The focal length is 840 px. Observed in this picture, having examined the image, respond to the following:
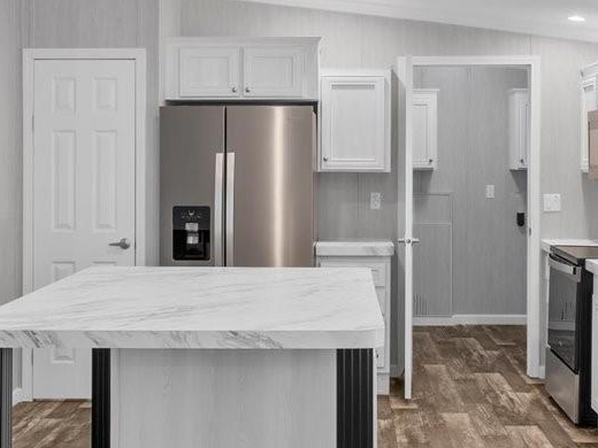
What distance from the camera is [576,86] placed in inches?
222

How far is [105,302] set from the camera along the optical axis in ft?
9.99

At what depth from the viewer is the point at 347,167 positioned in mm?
5432

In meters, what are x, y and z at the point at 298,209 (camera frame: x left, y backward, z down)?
(0.00, -5.05, -0.09)

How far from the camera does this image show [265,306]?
2951mm

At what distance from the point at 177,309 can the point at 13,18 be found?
293cm

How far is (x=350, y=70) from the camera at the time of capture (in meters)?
5.40

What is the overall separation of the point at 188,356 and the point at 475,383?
3035mm

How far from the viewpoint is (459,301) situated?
7.44 metres

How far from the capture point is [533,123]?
17.9 ft

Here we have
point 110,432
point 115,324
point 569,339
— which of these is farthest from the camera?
point 569,339

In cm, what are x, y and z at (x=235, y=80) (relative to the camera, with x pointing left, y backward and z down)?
(39, -518, -89)

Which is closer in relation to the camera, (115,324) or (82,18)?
(115,324)

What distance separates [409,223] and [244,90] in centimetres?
134

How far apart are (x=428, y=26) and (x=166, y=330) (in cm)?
374

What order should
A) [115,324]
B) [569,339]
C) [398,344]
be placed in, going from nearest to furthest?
1. [115,324]
2. [569,339]
3. [398,344]

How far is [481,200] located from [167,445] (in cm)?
476

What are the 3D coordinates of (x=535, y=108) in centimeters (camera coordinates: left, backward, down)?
(-157, -547, -77)

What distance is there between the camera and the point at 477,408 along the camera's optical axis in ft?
16.6

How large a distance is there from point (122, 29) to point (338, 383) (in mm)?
3249

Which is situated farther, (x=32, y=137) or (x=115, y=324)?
(x=32, y=137)

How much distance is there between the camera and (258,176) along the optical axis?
5.00 m
